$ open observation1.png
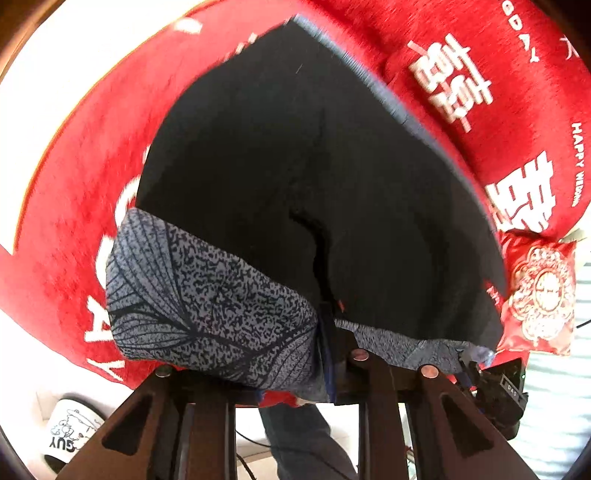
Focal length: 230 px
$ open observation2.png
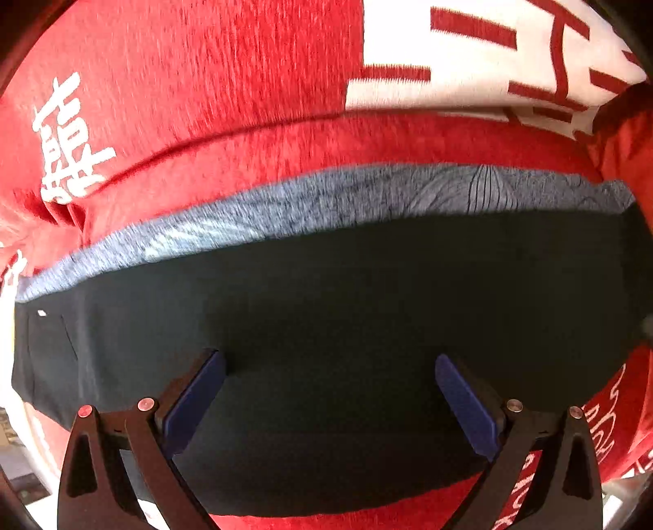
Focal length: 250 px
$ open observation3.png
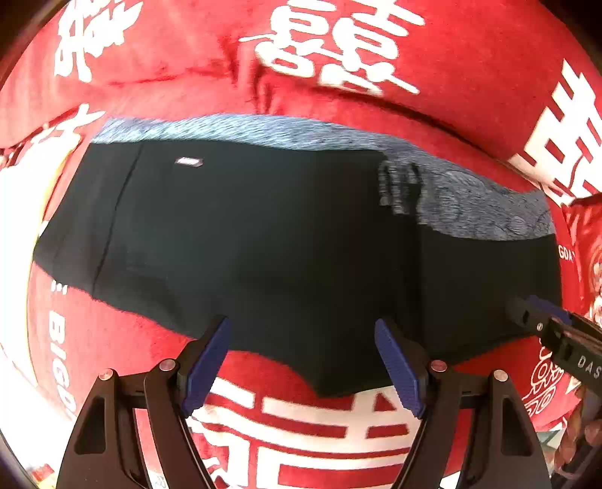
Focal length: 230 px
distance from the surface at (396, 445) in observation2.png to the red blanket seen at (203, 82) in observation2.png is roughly 23 centimeters
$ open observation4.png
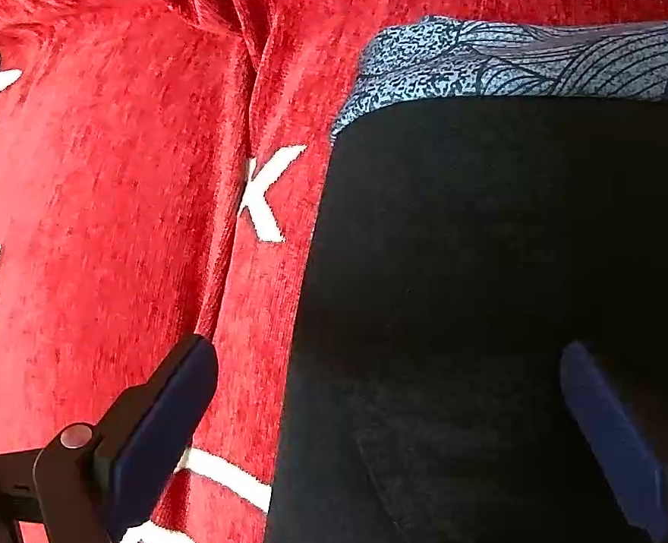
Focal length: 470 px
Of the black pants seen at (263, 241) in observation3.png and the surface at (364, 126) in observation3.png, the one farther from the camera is the surface at (364, 126) in observation3.png.
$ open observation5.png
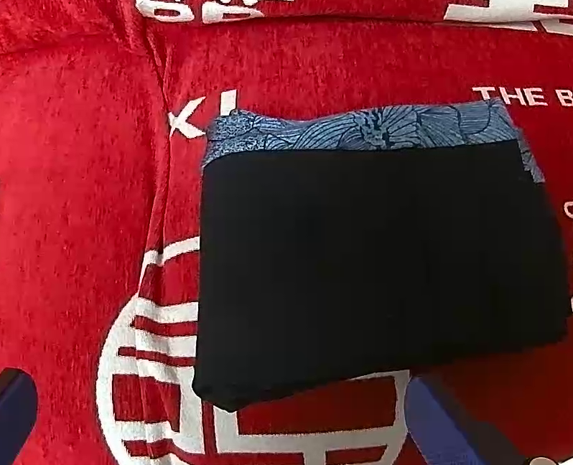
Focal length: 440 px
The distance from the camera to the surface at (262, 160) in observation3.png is 18 centimeters.
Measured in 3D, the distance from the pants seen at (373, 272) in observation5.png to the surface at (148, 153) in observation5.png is 27 centimeters.
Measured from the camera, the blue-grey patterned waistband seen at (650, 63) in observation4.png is 10 centimeters away.
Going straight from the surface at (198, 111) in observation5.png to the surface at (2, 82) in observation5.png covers 27 centimeters.
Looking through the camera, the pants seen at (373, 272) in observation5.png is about 30 centimeters away.
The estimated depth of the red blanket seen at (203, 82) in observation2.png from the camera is 11 centimeters.
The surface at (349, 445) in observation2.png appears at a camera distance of 10 centimeters.
